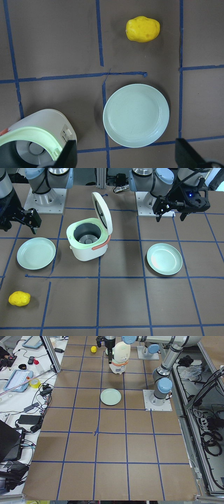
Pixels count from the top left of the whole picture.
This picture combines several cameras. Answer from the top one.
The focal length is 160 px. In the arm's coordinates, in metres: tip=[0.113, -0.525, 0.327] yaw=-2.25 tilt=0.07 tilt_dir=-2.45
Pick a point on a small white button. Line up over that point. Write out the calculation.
Small white button: pixel (67, 132)
Where the gripper would land: (109, 91)
Error right in the image ≈ -0.110 m
Error up in the image ≈ -0.089 m
Image right, in the arm's axes = (cos(yaw), sin(yaw)) = (cos(-2.25), sin(-2.25)) = (-0.628, -0.778)
Image up, in the arm's axes = (-sin(yaw), cos(yaw)) = (0.778, -0.628)
Move = error right · image right + error up · image up = -0.110 · (-0.628, -0.778) + (-0.089) · (0.778, -0.628) = (0.000, 0.141) m
Target = tip + move = (0.113, -0.525) + (0.000, 0.141) = (0.113, -0.384) m
Length of the move = √(0.000² + 0.141²) = 0.141 m
Lined up to begin with (within 0.02 m)? 0.141 ≥ 0.02, so no
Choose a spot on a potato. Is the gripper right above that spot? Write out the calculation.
Potato: pixel (143, 28)
Where the gripper would land: (109, 91)
Error right in the image ≈ 0.085 m
Error up in the image ≈ 0.170 m
Image right, in the arm's axes = (cos(yaw), sin(yaw)) = (cos(-2.25), sin(-2.25)) = (-0.628, -0.778)
Image up, in the arm's axes = (-sin(yaw), cos(yaw)) = (0.778, -0.628)
Move = error right · image right + error up · image up = 0.085 · (-0.628, -0.778) + 0.170 · (0.778, -0.628) = (0.079, -0.173) m
Target = tip + move = (0.113, -0.525) + (0.079, -0.173) = (0.192, -0.698) m
Length of the move = √(0.079² + (-0.173)²) = 0.190 m
Lined up (within 0.02 m)? 0.190 ≥ 0.02, so no
